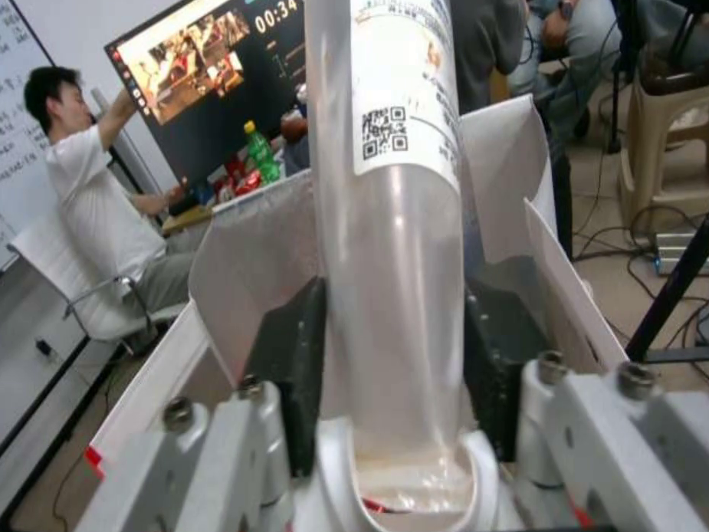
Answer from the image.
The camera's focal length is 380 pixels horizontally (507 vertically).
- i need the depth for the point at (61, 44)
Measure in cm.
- 193.2 cm.
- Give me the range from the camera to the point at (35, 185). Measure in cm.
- 180.8 cm.
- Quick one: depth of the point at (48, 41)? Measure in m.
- 1.889 m.
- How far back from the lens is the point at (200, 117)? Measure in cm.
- 108.5 cm.
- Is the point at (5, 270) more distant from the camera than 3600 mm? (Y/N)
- N.
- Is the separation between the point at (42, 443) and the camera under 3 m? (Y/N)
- Y.
